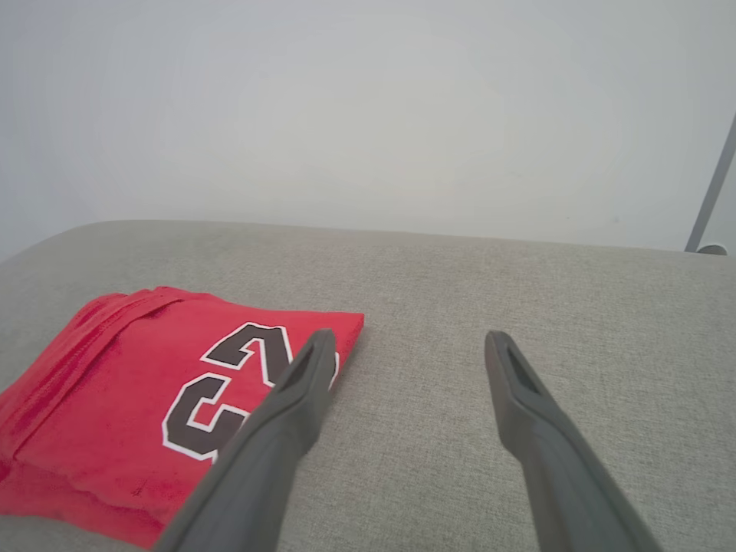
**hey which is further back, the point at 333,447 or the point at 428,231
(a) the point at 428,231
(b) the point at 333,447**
a

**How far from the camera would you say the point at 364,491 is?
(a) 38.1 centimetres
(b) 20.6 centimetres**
b

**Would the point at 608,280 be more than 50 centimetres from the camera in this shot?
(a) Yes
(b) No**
b

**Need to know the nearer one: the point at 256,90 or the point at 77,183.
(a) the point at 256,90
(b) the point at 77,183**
a

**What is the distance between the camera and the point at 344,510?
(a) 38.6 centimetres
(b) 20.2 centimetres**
b

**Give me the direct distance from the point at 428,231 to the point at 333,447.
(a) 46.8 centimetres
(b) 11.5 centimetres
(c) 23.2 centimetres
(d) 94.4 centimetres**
a

